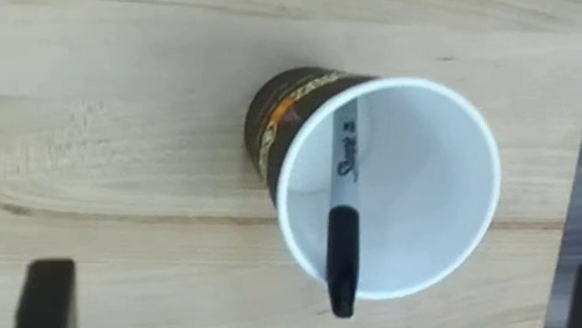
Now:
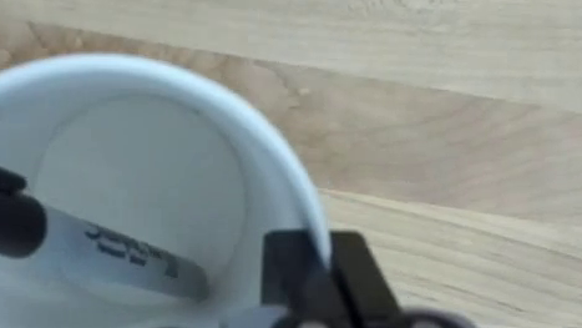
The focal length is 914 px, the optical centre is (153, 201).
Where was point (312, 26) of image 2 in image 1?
out of view
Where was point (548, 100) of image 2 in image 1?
out of view
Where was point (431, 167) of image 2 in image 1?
out of view
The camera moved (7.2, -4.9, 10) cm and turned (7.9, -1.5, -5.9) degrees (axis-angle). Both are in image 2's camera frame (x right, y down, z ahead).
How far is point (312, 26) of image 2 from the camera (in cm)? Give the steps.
Match in image 1: out of view, so can't triangulate
Depth ≈ 32.6 cm
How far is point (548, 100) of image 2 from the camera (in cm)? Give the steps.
Match in image 1: out of view, so can't triangulate
Depth ≈ 34.0 cm
